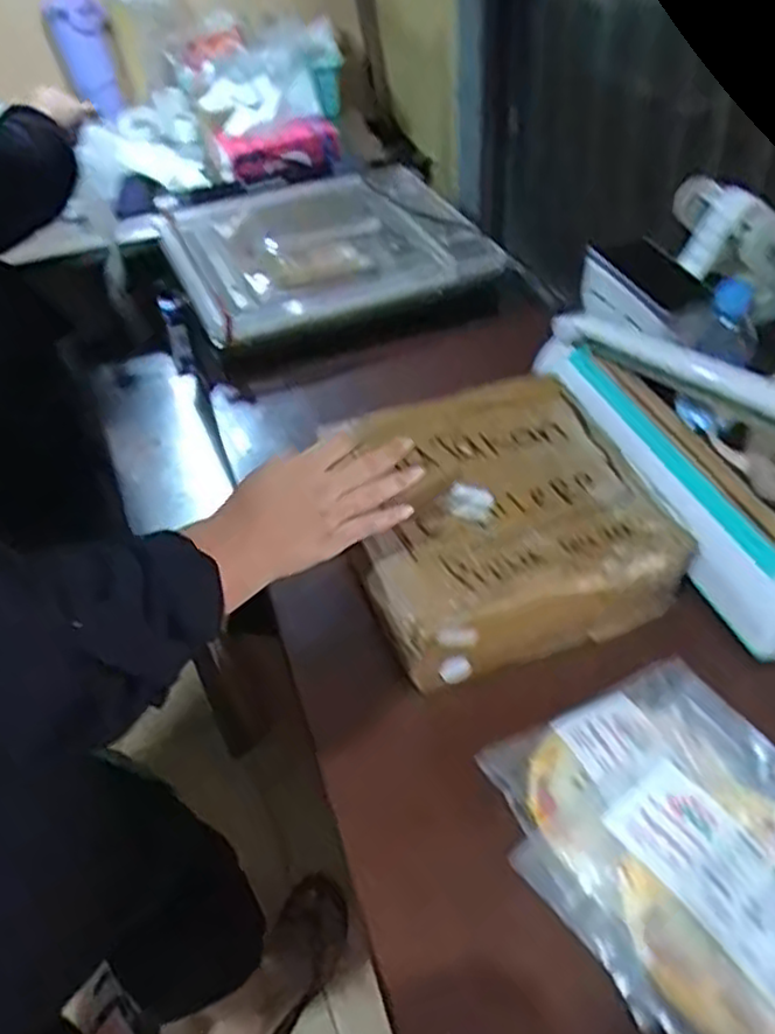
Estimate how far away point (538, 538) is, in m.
0.696
